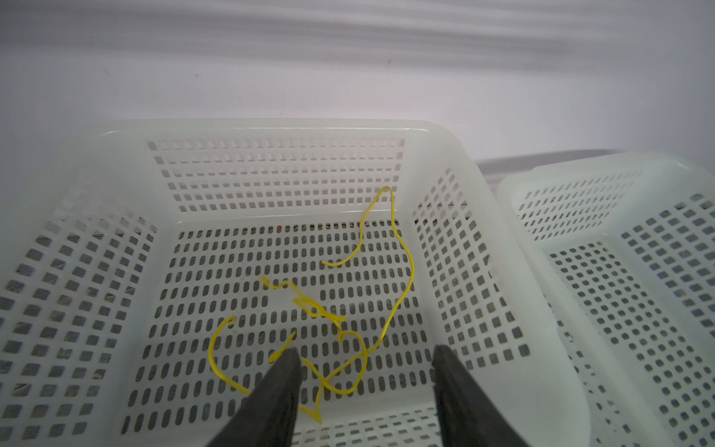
### Depth difference? the spot at (642, 158) vs. the spot at (145, 359). Answer in mm.
roughly 57 mm

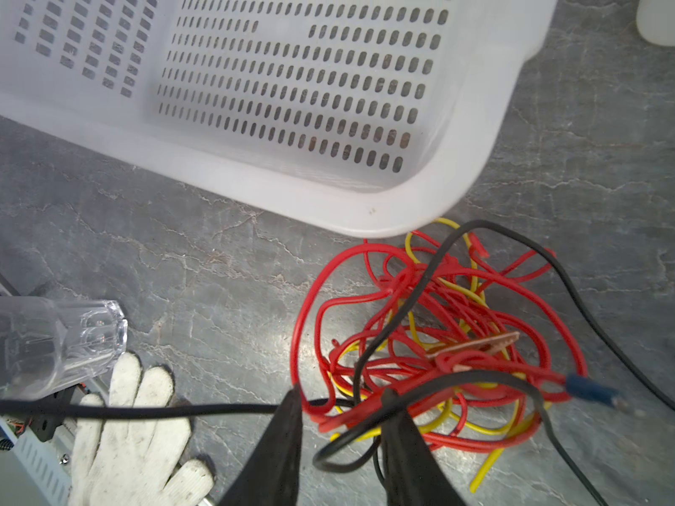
### Depth difference? the spot at (279, 335) vs. the spot at (540, 312). Answer in mm.
roughly 57 mm

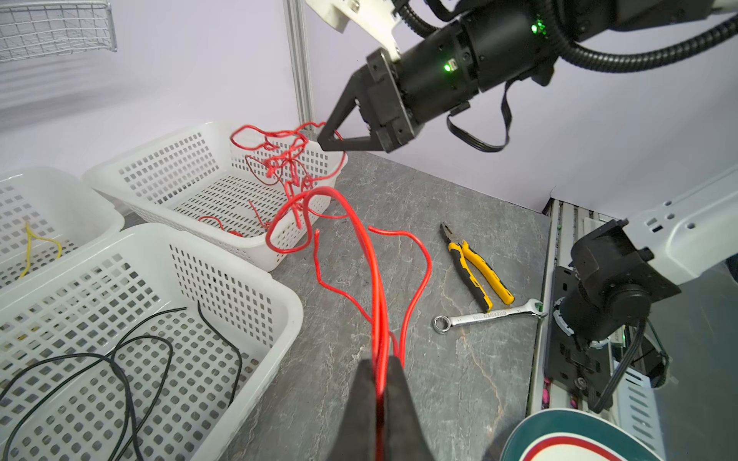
### Depth difference? the spot at (599, 377) vs. the spot at (616, 435). Answer in mm.
roughly 48 mm

